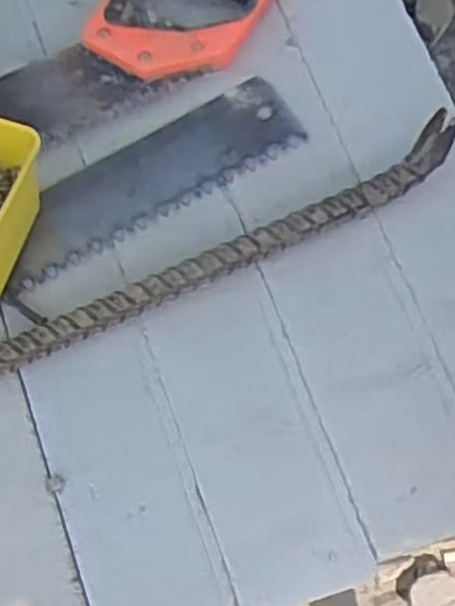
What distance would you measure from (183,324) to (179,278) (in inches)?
1.38

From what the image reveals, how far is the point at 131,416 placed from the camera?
539 millimetres

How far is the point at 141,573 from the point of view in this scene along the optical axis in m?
0.490

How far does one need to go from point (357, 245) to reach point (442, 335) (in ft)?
0.308

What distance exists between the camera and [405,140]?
0.632m

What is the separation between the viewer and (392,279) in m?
0.598

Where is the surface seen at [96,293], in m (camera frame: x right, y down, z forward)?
(-0.100, -0.006, 0.577)

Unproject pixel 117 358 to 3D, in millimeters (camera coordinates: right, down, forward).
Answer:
(-82, 42, 554)

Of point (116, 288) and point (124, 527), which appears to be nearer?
point (124, 527)

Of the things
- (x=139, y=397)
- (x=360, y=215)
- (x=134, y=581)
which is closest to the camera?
(x=134, y=581)

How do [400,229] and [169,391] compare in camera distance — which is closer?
[169,391]

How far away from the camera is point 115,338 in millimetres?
559

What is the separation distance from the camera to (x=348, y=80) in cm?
65.2

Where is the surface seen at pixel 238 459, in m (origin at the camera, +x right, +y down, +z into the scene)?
(0.008, 0.113, 0.532)

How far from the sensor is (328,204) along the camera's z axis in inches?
23.33

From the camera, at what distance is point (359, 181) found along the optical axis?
62.3cm

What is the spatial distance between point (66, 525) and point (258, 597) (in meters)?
0.143

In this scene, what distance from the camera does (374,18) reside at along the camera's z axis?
0.683 meters

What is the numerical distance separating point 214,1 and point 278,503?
414mm

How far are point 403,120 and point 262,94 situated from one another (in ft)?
0.371

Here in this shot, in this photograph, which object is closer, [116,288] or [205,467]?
[205,467]

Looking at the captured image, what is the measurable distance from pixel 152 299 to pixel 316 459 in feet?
0.549

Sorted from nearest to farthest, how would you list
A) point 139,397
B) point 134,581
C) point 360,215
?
point 134,581 < point 139,397 < point 360,215
